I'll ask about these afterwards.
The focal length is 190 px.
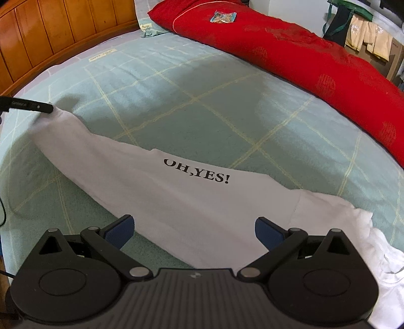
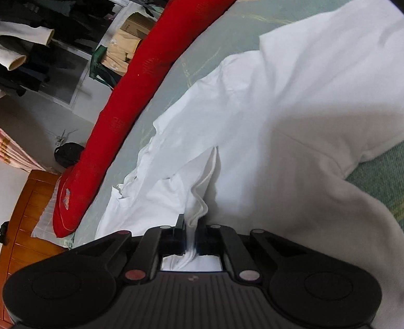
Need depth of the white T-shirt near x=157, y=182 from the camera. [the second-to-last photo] About 24.5 centimetres
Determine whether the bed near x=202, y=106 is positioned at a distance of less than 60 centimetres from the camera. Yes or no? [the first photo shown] Yes
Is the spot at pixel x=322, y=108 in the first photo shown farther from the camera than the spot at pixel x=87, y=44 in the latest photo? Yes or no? No
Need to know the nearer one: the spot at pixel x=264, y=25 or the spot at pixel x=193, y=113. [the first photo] The spot at pixel x=193, y=113
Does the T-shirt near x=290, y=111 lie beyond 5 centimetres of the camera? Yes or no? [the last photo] Yes
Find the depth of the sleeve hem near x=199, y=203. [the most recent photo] About 12.2 centimetres
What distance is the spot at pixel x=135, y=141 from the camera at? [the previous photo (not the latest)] About 29.3 centimetres
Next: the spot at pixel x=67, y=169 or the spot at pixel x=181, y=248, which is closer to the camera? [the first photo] The spot at pixel x=181, y=248
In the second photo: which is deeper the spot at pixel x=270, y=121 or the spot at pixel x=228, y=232 The spot at pixel x=270, y=121
